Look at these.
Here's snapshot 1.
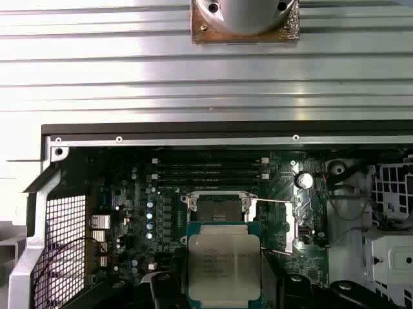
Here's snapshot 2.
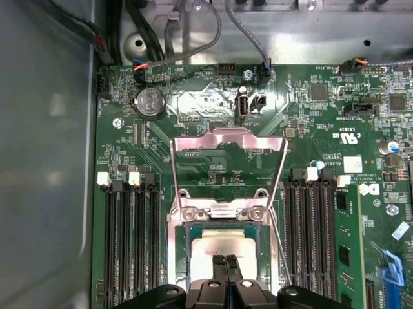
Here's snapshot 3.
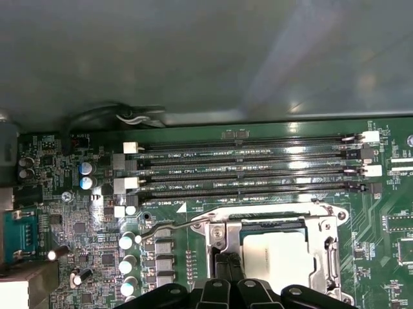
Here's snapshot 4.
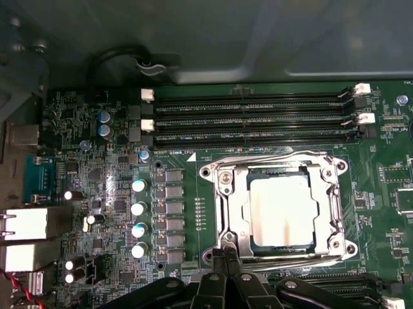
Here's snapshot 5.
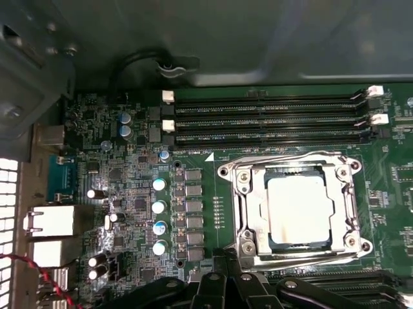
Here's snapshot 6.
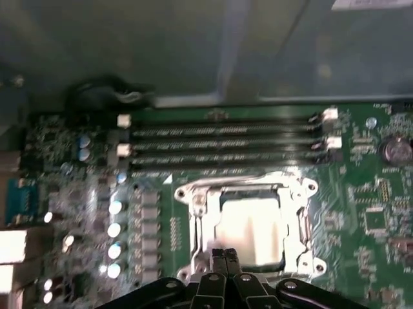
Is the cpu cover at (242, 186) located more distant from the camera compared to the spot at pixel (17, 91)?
yes

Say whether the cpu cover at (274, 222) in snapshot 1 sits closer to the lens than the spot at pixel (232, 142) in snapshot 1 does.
no

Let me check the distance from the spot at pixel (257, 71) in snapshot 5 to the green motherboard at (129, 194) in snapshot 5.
My estimate is 122mm.

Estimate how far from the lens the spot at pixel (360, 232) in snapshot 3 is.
The camera is 166mm from the spot at pixel (360, 232) in snapshot 3.

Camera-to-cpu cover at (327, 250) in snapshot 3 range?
Approximately 159mm.

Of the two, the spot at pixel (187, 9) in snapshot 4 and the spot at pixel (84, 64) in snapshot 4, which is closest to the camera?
The spot at pixel (187, 9) in snapshot 4, by the look of it.

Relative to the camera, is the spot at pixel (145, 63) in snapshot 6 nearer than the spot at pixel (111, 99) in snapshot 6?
yes

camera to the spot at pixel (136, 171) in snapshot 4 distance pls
About 173mm.

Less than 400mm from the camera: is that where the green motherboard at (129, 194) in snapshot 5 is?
yes

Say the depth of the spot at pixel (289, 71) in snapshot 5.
That's 175mm.

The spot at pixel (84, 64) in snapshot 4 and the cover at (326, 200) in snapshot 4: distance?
Estimated: 175mm.

